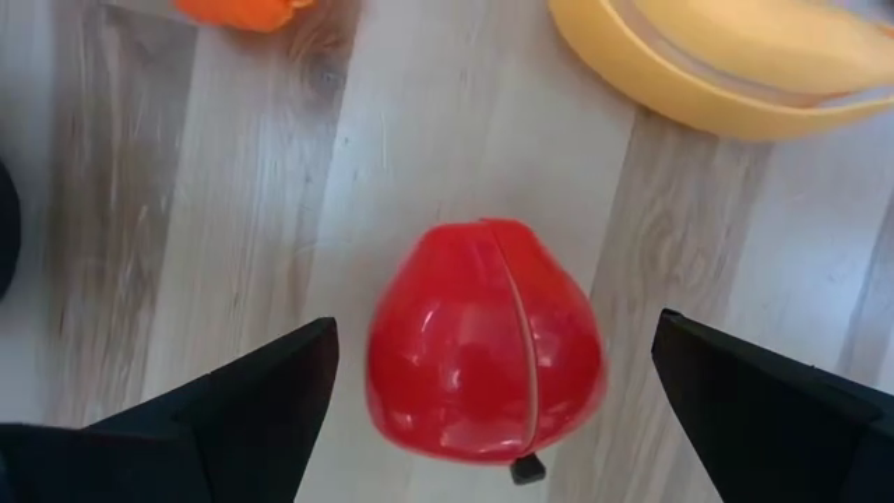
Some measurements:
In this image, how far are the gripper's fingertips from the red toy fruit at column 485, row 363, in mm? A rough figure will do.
Around 18 mm to the red toy fruit at column 485, row 363.
